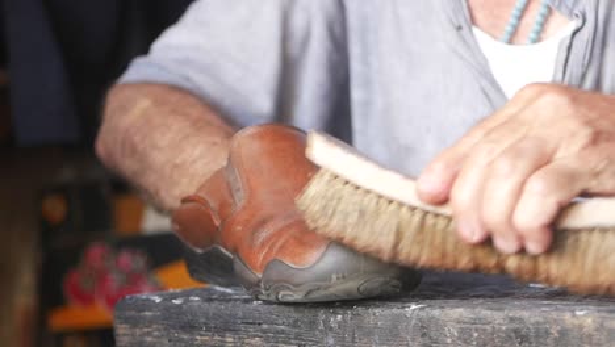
1. By what amount is the point at (287, 92) deeper than the shoe sole near (308, 280) (m)? Return JSON.
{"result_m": 0.52}
2. Can you tell how much farther the camera is from the point at (163, 97) than from the point at (429, 193) (m)? Return JSON.
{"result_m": 0.54}
3. Camera distance of the brown leather shoe (m)? Return JSON.
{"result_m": 1.56}
4. Estimate how far from the lens the point at (436, 28) is. I need it in m. Return JSON.
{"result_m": 1.90}
5. Measure the brown leather shoe near (273, 228) to the point at (436, 28), straight line. I need it in m. Return JSON.
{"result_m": 0.41}
